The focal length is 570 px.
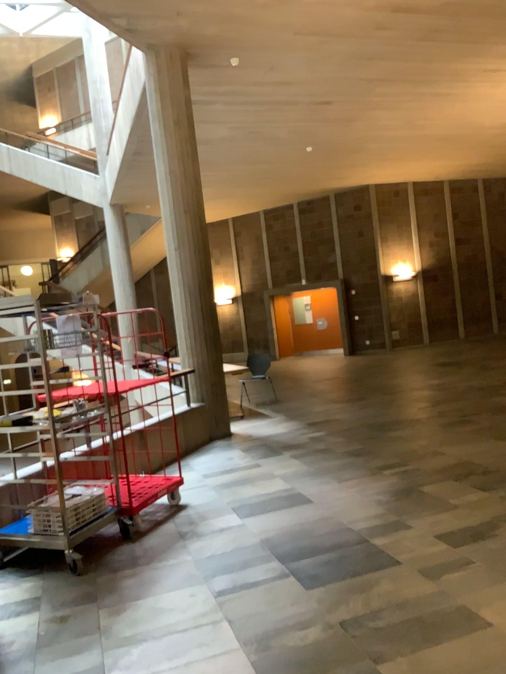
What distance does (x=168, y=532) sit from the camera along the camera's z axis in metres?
4.03

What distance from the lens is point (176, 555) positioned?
11.8 ft

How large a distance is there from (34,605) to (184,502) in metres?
1.59

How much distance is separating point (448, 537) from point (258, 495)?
1.66m

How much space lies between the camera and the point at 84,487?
416 centimetres

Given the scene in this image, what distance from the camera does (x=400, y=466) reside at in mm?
4852

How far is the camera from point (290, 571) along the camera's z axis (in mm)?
3197

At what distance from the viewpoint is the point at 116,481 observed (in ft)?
14.3

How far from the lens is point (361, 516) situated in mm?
3898

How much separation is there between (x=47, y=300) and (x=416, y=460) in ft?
10.9

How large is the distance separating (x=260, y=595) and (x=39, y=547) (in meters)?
1.57

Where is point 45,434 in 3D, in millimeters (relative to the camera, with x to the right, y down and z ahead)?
(-1560, 742, 4219)

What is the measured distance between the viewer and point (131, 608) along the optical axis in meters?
3.00

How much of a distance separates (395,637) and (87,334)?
9.22ft

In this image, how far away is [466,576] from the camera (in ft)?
9.59

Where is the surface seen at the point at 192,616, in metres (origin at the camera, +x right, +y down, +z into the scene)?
(-0.31, 1.41, 2.84)

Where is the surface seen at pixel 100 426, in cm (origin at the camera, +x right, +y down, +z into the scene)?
(-117, 70, 430)
